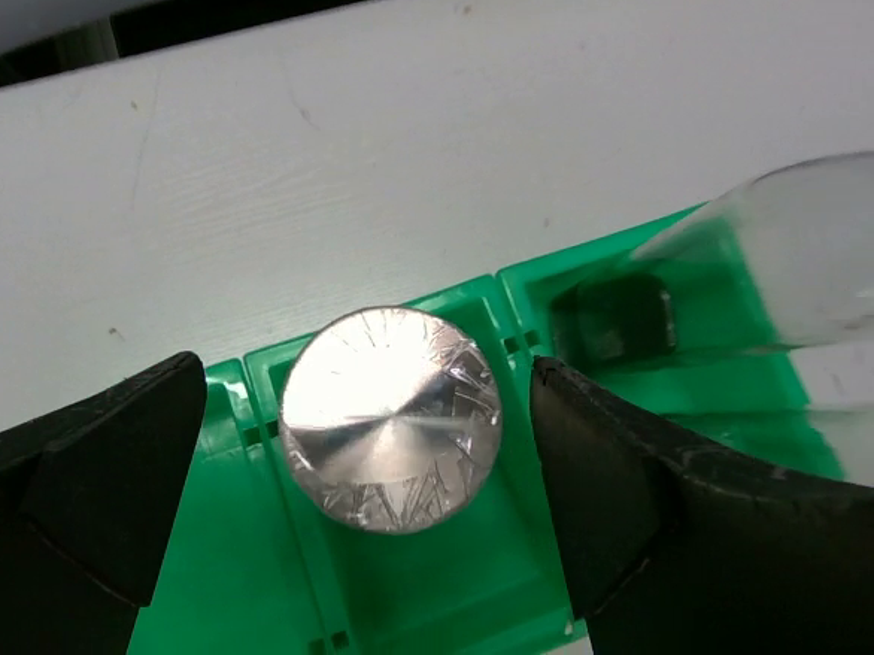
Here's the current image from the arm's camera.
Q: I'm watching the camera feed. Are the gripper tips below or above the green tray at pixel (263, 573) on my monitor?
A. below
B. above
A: B. above
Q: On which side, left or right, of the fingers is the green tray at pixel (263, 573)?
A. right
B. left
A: B. left
